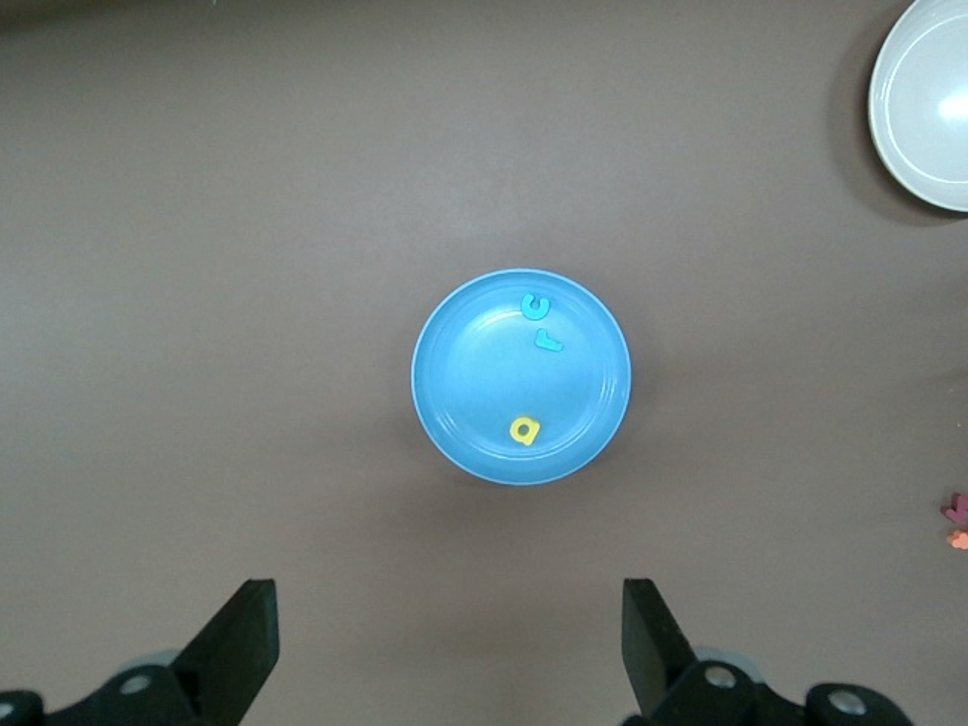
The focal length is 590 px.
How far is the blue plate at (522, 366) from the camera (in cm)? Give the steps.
True size ≈ 19.8 cm
Opposite edges: (412, 377), (629, 377)
Apparent size = 629 - 412 = 217 px
Depth = focal length · true size / apparent size = 590 · 19.8 / 217 = 53.8 cm
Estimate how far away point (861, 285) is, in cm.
53.2
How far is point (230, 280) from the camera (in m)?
0.55
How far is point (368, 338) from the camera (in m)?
0.55
